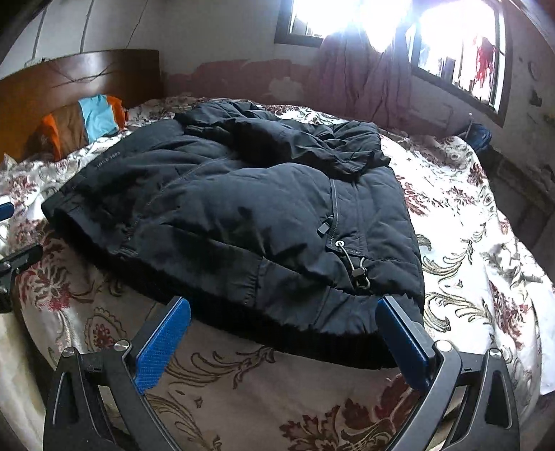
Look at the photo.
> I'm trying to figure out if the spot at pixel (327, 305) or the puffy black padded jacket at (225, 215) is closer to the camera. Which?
Looks like the spot at pixel (327, 305).
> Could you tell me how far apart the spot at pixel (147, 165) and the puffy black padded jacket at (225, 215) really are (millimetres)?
Close to 154 millimetres.
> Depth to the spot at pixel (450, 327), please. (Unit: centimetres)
Maybe 14.3 centimetres.
